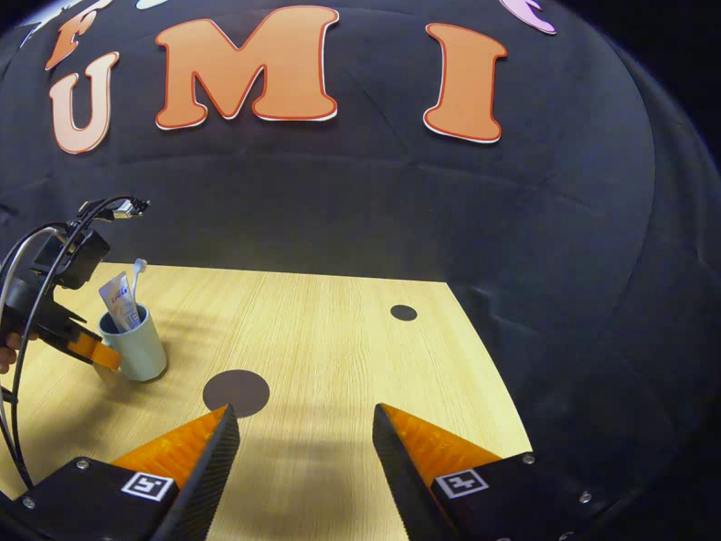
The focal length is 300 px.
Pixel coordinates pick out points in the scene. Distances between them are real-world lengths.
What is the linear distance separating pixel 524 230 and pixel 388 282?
12.06 inches

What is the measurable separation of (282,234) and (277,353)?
0.261 metres

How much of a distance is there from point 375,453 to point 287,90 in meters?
0.555

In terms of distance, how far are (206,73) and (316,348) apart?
0.530 metres

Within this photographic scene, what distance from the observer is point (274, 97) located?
1.218ft

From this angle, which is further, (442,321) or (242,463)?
(442,321)

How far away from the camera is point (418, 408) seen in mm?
314

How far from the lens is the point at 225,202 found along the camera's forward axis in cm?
48.9

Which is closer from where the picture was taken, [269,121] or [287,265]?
[269,121]

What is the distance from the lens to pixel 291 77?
350mm

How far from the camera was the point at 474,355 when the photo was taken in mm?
415

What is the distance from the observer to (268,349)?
38.6 centimetres

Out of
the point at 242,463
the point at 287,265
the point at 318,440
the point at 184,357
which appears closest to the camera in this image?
the point at 242,463

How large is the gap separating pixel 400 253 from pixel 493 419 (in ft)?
1.208

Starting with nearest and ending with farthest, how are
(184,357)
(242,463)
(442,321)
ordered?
1. (242,463)
2. (184,357)
3. (442,321)

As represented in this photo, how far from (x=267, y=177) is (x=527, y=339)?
643mm

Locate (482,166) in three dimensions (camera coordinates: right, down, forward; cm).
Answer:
(21.5, -19.8, 44.6)

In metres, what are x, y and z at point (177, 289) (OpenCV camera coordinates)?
(-0.358, 0.039, 0.501)

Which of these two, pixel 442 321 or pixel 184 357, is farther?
pixel 442 321

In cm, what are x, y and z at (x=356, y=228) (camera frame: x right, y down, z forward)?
(-0.5, -8.5, 53.0)

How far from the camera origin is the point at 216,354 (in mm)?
360

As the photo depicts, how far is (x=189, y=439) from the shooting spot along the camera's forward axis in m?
0.090

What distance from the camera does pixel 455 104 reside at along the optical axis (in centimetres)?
38.1
